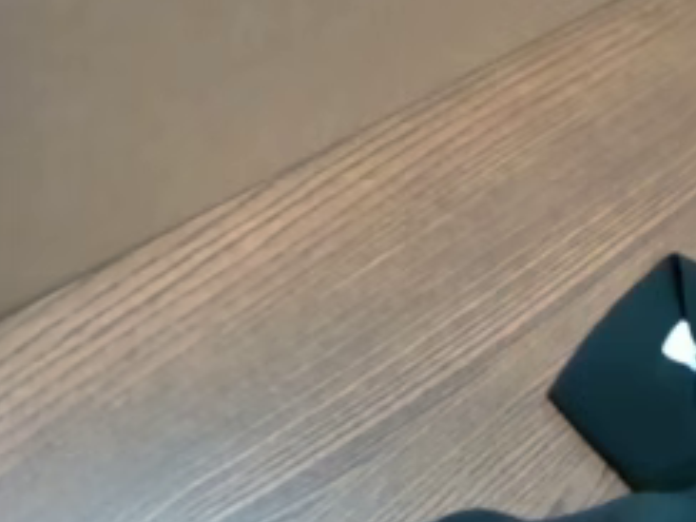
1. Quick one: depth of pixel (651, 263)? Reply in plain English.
Around 22.9 in.
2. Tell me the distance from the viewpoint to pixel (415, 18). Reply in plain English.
Close to 22.1 in.
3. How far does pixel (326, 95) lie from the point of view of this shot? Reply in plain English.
Pixel (326, 95) sits about 21.9 in away.
